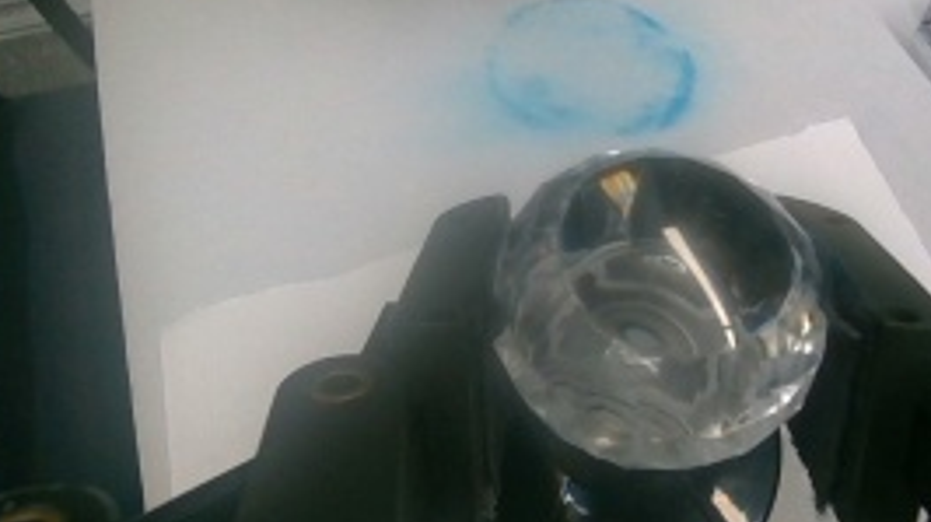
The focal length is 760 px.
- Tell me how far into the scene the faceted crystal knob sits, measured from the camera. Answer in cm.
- ~8.6 cm
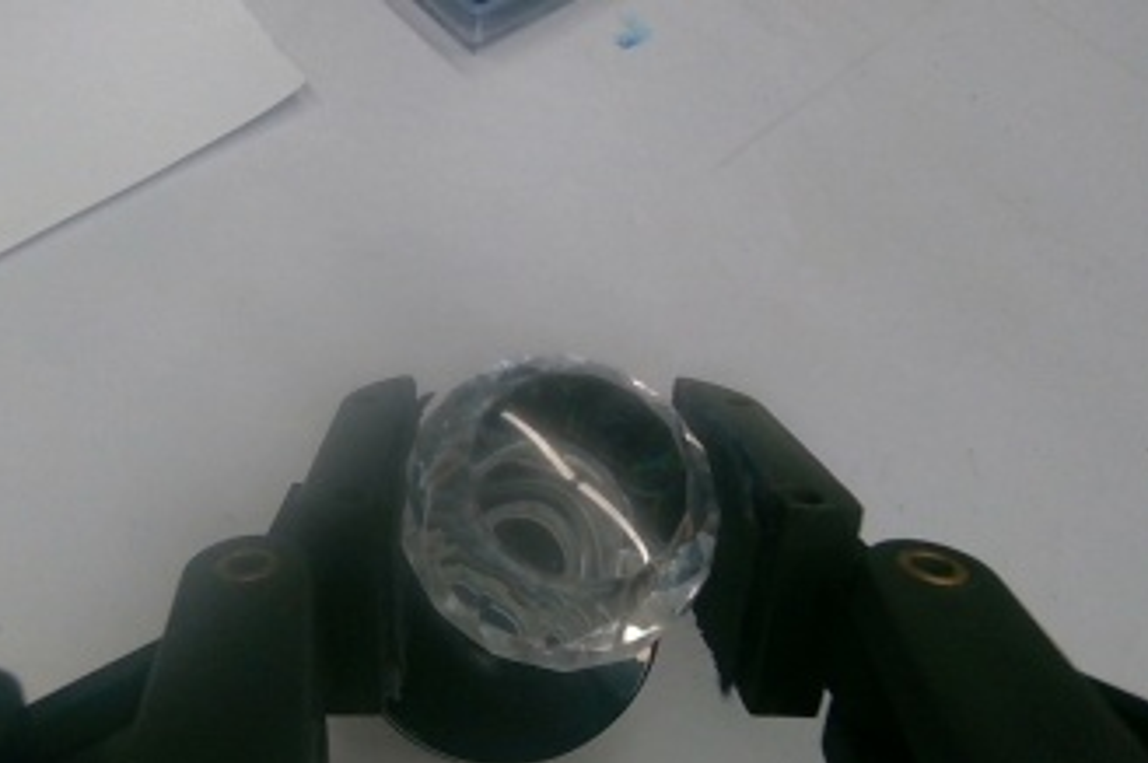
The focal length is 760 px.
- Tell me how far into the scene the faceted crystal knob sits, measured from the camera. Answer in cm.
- ~8.9 cm
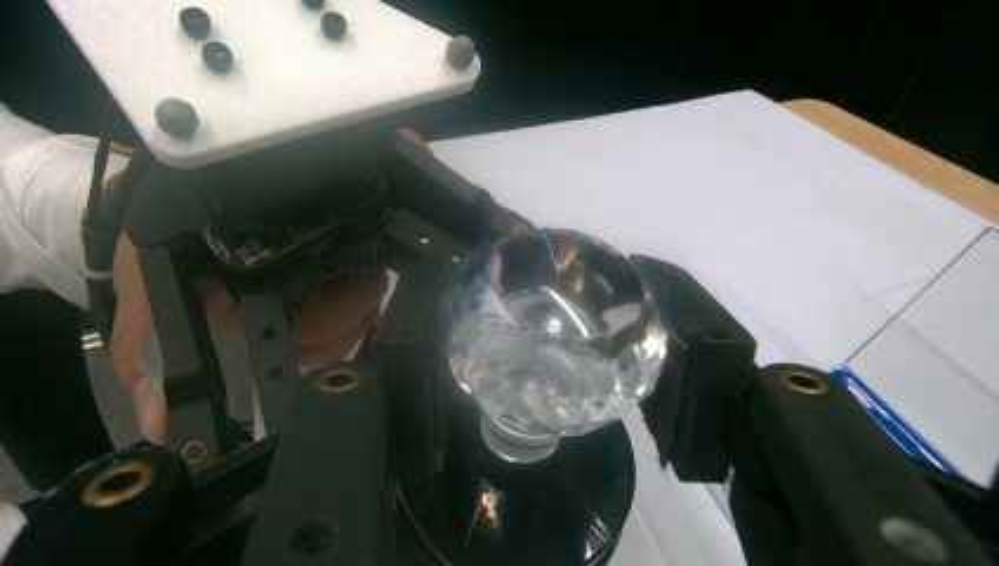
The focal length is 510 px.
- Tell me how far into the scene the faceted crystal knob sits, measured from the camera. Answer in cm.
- ~7.8 cm
